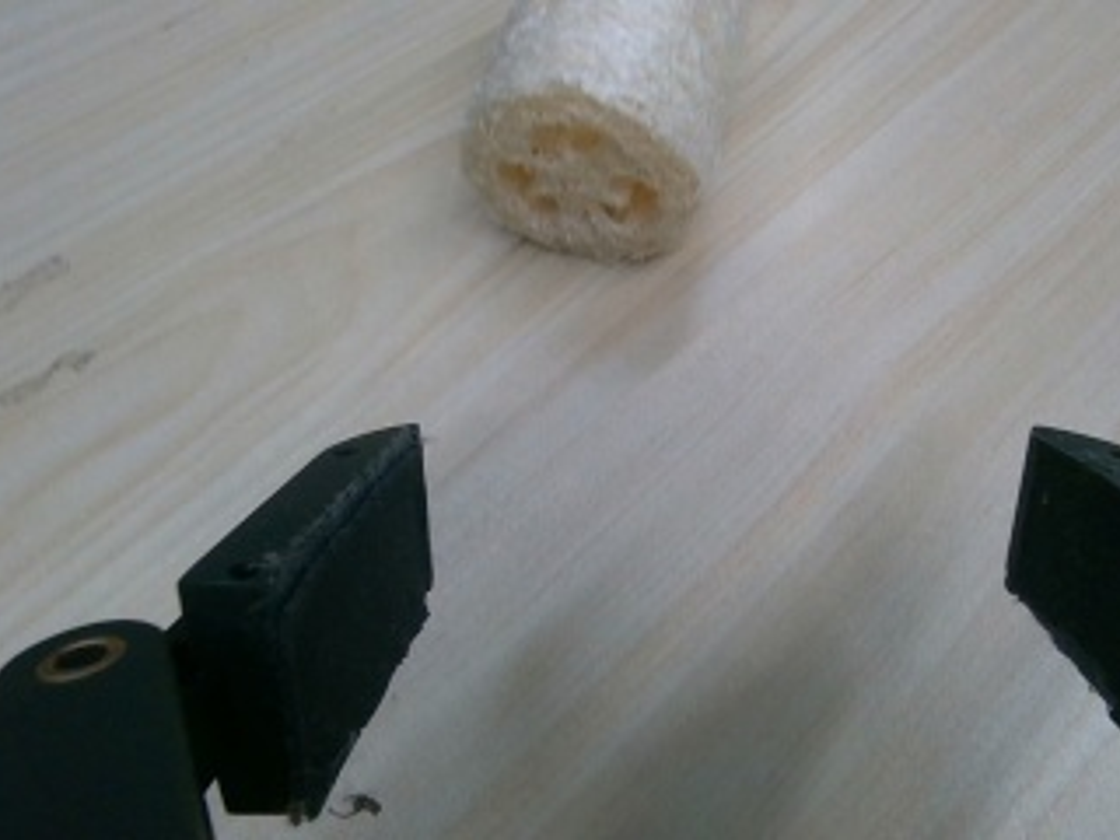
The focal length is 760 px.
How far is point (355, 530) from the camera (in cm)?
7.6
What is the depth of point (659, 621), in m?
0.131
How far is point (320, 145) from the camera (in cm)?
18.0
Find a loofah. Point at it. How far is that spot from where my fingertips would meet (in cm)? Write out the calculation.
Where the fingertips would meet: pixel (719, 470), depth ≈ 11.4 cm
Loofah: pixel (603, 106), depth ≈ 12.3 cm
Ahead = object depth - fingertip depth = 12.3 - 11.4 = 0.9 cm
Right of the fingertips ≈ -1.8 cm
Down from the fingertips ≈ -5.8 cm
Straight-line distance = √(ahead² + right² + down²) = √(0.9² + (-1.8)² + (-5.8)²) = 6.1 cm
